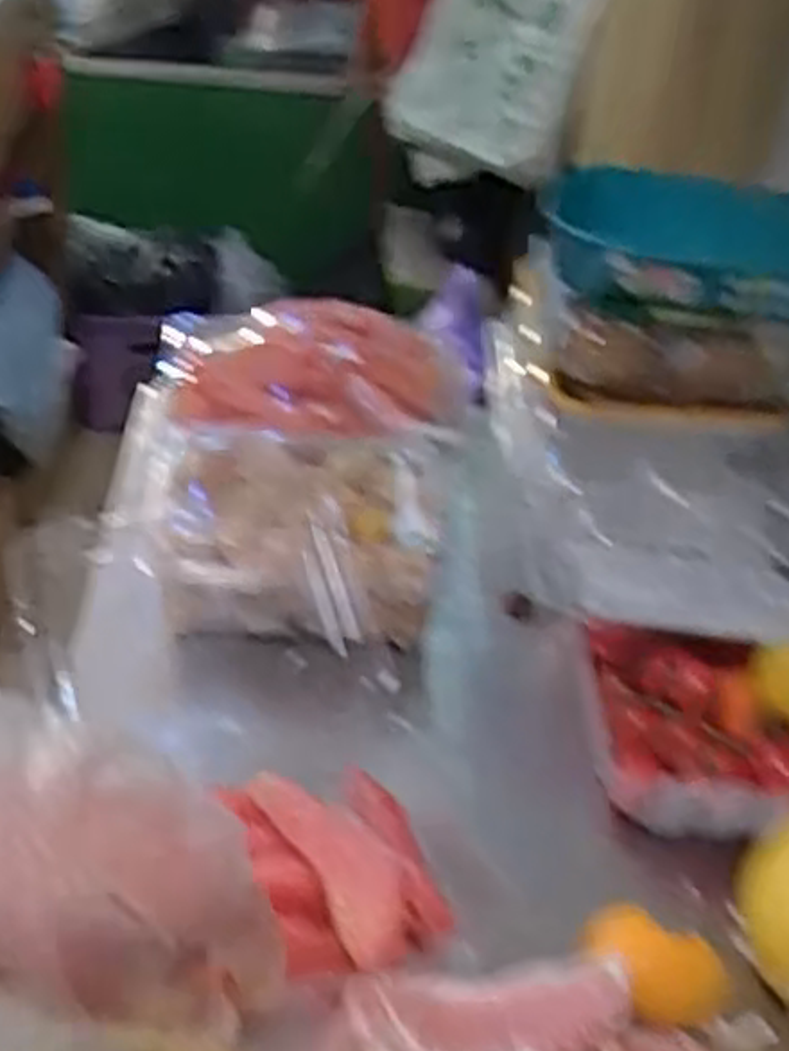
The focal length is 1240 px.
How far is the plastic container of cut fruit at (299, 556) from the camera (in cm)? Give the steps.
Edge pixels: (157, 542), (439, 542)
Physical size ≈ 16.5 cm
Size in the image = 439 - 157 = 282 px
Distance from the camera = focal length · physical size / size in the image = 1240 · 16.5 / 282 = 72.6 cm
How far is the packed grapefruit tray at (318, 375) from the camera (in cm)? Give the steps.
Edge pixels: (173, 379), (461, 379)
Physical size ≈ 19.1 cm
Size in the image = 461 - 173 = 288 px
Distance from the camera = focal length · physical size / size in the image = 1240 · 19.1 / 288 = 82.2 cm
